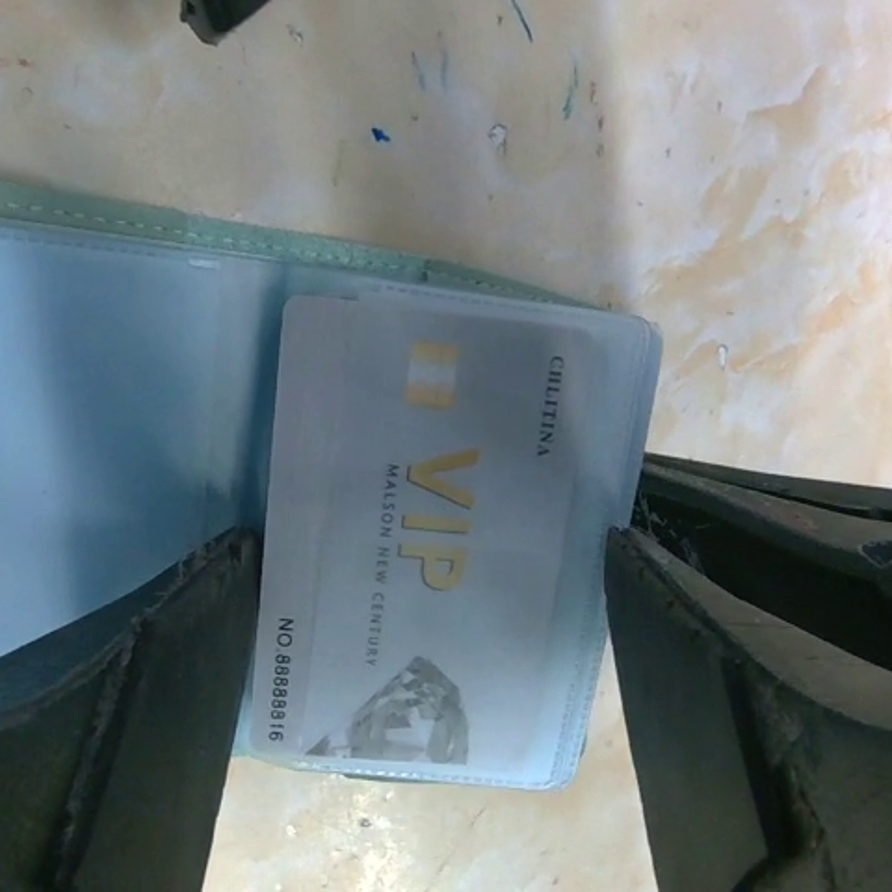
Determine the physical width of the silvery credit card. (Unit: metres)
Approximately 0.060 m

Find the depth of the silvery credit card. (Unit: metres)
Approximately 0.146 m

Next: overall length of the silvery credit card. (Unit: metres)
Approximately 0.088 m

